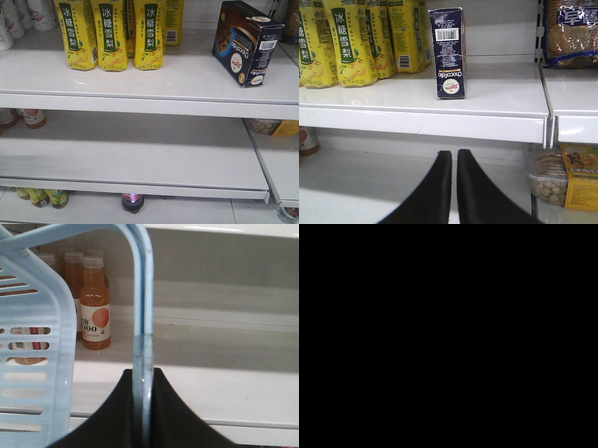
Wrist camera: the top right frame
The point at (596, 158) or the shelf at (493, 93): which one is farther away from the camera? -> The point at (596, 158)
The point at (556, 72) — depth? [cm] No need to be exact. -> 47 cm
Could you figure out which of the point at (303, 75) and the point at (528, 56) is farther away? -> The point at (528, 56)
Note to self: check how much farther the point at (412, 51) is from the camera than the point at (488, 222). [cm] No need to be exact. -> 48 cm
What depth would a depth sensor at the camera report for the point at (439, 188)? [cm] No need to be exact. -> 8 cm
